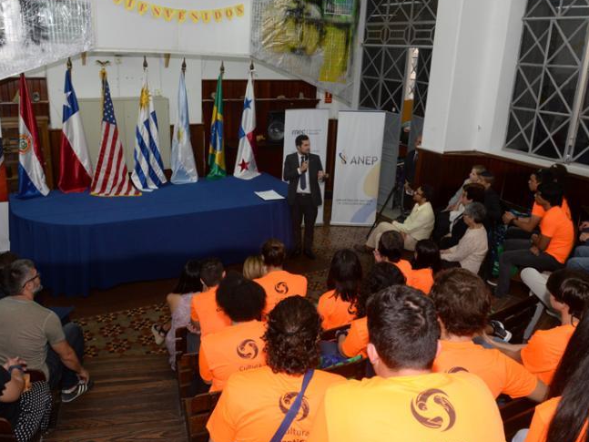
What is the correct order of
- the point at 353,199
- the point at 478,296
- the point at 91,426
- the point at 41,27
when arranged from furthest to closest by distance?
the point at 353,199 > the point at 41,27 > the point at 91,426 > the point at 478,296

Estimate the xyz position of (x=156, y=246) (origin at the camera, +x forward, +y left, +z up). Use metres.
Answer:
(5.13, 1.33, -0.24)

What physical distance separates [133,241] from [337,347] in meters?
2.76

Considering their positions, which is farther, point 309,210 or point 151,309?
point 309,210

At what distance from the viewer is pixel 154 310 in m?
4.69

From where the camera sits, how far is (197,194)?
5904 mm

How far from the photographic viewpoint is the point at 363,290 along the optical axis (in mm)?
2963

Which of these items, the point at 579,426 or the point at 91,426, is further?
the point at 91,426

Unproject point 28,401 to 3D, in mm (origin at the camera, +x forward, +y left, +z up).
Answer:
(2661, 1328, -900)

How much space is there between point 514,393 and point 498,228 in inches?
136

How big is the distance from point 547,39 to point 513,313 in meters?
3.88

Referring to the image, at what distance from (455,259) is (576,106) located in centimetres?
245

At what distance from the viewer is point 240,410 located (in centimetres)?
172

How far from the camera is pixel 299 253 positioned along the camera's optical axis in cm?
614

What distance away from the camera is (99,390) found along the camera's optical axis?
347 cm

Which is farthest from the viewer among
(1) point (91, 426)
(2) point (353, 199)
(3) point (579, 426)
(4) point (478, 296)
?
(2) point (353, 199)

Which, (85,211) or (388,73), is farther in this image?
(388,73)

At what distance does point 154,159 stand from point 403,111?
12.3ft

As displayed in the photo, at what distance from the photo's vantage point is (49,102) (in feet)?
22.0

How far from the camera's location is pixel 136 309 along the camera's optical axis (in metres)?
4.70

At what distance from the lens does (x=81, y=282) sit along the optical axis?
481cm

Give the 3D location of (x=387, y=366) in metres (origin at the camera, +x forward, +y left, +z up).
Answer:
(1.38, -0.24, -0.37)

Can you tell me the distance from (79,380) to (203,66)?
17.5ft
